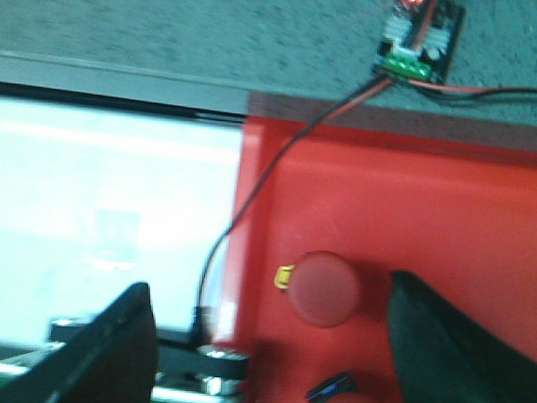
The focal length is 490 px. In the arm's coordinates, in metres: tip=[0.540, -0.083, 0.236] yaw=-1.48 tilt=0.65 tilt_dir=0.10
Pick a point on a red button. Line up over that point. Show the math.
Red button: at (324, 288)
Going straight down, the gripper lands at: (281, 323)
Gap right in the picture ≈ 0.022 m
Gap up in the picture ≈ 0.016 m
Picture right, in the arm's axes = (cos(yaw), sin(yaw)) = (cos(-1.48), sin(-1.48)) = (0.091, -0.996)
Picture up, in the arm's axes = (-sin(yaw), cos(yaw)) = (0.996, 0.091)
Move = gap right × picture right + gap up × picture up = 0.022 × (0.091, -0.996) + 0.016 × (0.996, 0.091) = (0.018, -0.020) m
Target = tip + move = (0.540, -0.083) + (0.018, -0.020) = (0.558, -0.103) m
Length of the move = √(0.018² + (-0.020)²) = 0.027 m
Lined up before moving (within 0.02 m)? 0.027 ≥ 0.02, so no
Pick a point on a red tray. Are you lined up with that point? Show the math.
Red tray: at (430, 224)
Going straight down, the gripper lands at: (281, 323)
Gap right in the picture ≈ 0.099 m
Gap up in the picture ≈ 0.061 m
Picture right, in the arm's axes = (cos(yaw), sin(yaw)) = (cos(-1.48), sin(-1.48)) = (0.091, -0.996)
Picture up, in the arm's axes = (-sin(yaw), cos(yaw)) = (0.996, 0.091)
Move = gap right × picture right + gap up × picture up = 0.099 × (0.091, -0.996) + 0.061 × (0.996, 0.091) = (0.070, -0.093) m
Target = tip + move = (0.540, -0.083) + (0.070, -0.093) = (0.610, -0.176) m
Length of the move = √(0.070² + (-0.093)²) = 0.116 m
Lined up (within 0.02 m)? 0.116 ≥ 0.02, so no
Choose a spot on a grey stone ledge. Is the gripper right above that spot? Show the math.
Grey stone ledge: at (150, 4)
Going straight down, the gripper lands at: (281, 323)
Gap right in the picture ≈ -0.065 m
Gap up in the picture ≈ 0.162 m
Picture right, in the arm's axes = (cos(yaw), sin(yaw)) = (cos(-1.48), sin(-1.48)) = (0.091, -0.996)
Picture up, in the arm's axes = (-sin(yaw), cos(yaw)) = (0.996, 0.091)
Move = gap right × picture right + gap up × picture up = -0.065 × (0.091, -0.996) + 0.162 × (0.996, 0.091) = (0.155, 0.079) m
Target = tip + move = (0.540, -0.083) + (0.155, 0.079) = (0.695, -0.004) m
Length of the move = √(0.155² + 0.079²) = 0.174 m
Lined up (within 0.02 m)? 0.174 ≥ 0.02, so no
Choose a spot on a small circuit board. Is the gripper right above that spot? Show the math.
Small circuit board: at (419, 40)
Going straight down, the gripper lands at: (281, 323)
Gap right in the picture ≈ 0.069 m
Gap up in the picture ≈ 0.127 m
Picture right, in the arm's axes = (cos(yaw), sin(yaw)) = (cos(-1.48), sin(-1.48)) = (0.091, -0.996)
Picture up, in the arm's axes = (-sin(yaw), cos(yaw)) = (0.996, 0.091)
Move = gap right × picture right + gap up × picture up = 0.069 × (0.091, -0.996) + 0.127 × (0.996, 0.091) = (0.133, -0.057) m
Target = tip + move = (0.540, -0.083) + (0.133, -0.057) = (0.673, -0.140) m
Length of the move = √(0.133² + (-0.057)²) = 0.145 m
Lined up (within 0.02 m)? 0.145 ≥ 0.02, so no
